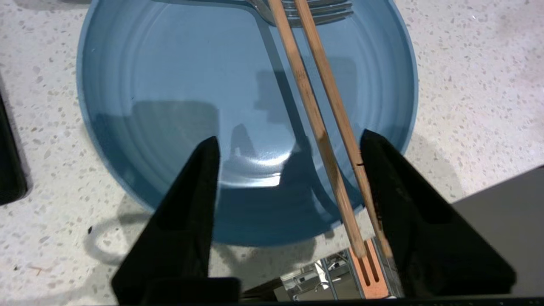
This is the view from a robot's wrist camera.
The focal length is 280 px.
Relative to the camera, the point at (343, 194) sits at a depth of 6.0 inches.
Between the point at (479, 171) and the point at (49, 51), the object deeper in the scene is the point at (479, 171).
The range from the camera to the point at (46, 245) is 6.5 inches.
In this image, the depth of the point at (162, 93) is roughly 7.1 inches.
